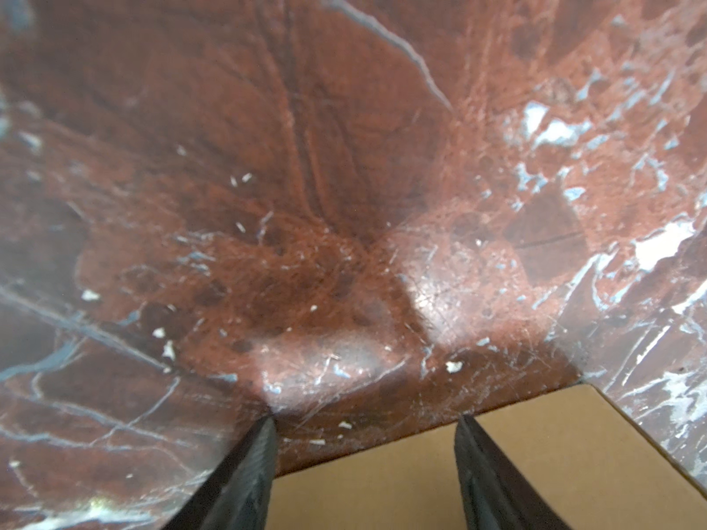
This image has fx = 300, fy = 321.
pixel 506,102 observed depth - 6.5 centimeters
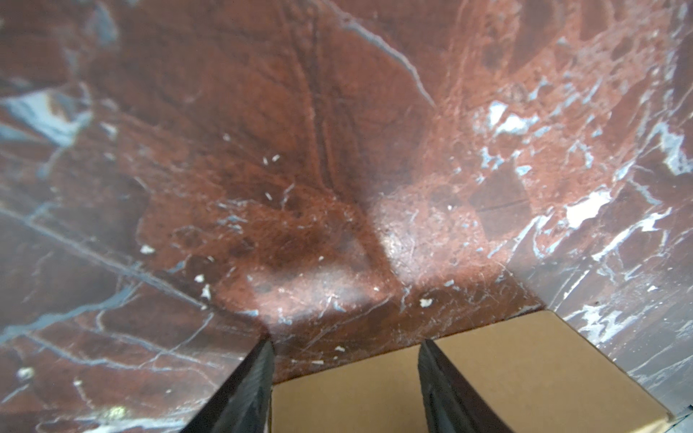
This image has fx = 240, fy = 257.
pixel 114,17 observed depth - 4.5 centimeters
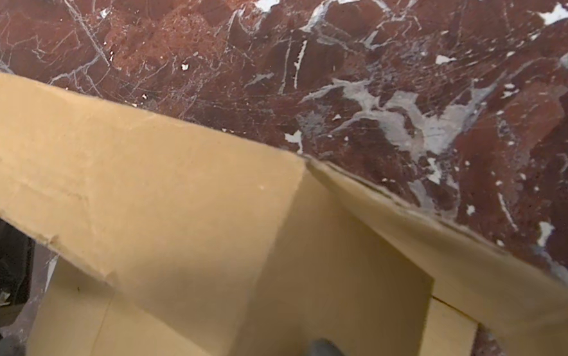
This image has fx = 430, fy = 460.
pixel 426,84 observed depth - 26.5 centimeters
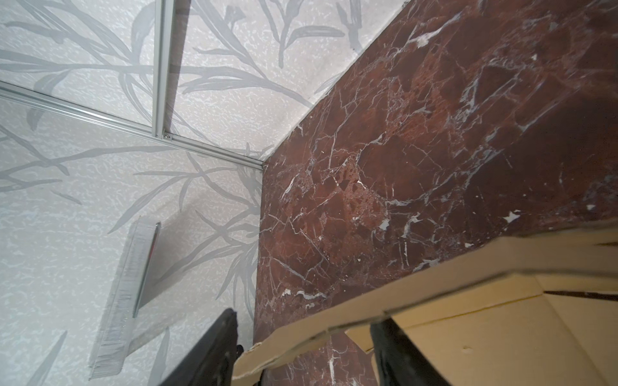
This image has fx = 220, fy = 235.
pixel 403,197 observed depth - 34.0 centimeters
